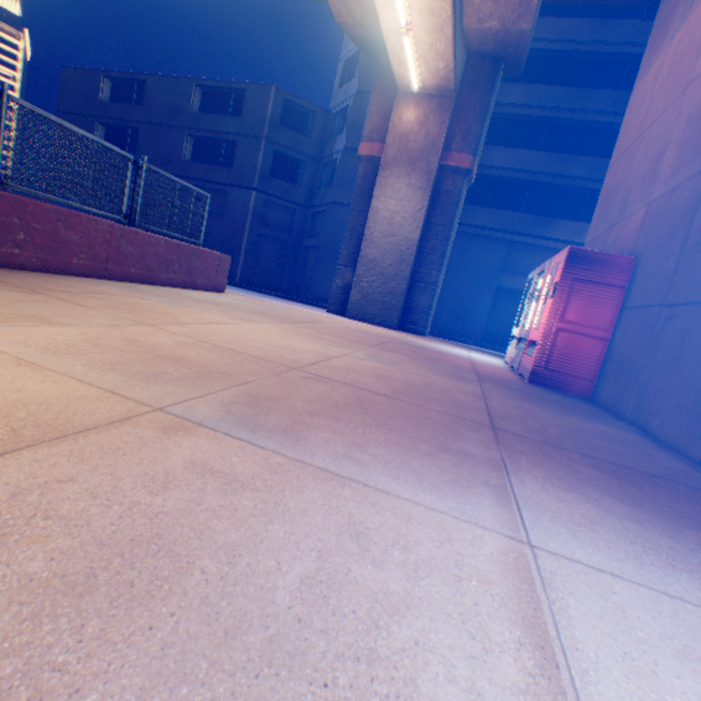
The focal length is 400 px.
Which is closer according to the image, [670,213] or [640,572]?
[640,572]

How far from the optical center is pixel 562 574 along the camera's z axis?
121 centimetres

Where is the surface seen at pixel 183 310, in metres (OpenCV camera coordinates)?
(-2.15, -0.52, 5.03)

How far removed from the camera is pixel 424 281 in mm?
11155

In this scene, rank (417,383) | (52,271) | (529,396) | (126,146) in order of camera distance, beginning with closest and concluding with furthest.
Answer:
(417,383), (529,396), (52,271), (126,146)

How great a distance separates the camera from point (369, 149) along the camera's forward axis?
36.9 ft

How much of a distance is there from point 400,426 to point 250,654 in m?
1.66

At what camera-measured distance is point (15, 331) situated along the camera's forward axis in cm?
233

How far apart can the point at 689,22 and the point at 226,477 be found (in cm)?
883

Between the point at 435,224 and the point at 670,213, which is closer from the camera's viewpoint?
the point at 670,213

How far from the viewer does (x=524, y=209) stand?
66.9 feet

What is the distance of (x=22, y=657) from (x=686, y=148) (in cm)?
690

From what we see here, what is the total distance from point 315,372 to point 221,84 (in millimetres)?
27747

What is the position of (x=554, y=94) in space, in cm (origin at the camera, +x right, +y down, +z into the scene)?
(982, -1237, 1961)

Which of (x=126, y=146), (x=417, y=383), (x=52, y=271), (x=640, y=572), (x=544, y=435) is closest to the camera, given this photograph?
(x=640, y=572)

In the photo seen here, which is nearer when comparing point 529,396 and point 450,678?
point 450,678

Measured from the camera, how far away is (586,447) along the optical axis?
286cm

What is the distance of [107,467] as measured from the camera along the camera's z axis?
1.16 metres

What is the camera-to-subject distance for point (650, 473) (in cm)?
258

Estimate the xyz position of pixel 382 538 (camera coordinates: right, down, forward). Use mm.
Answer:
(90, 548, 1159)

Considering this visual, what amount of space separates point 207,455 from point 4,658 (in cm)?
81

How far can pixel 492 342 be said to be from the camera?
79.8ft

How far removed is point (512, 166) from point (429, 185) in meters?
12.5
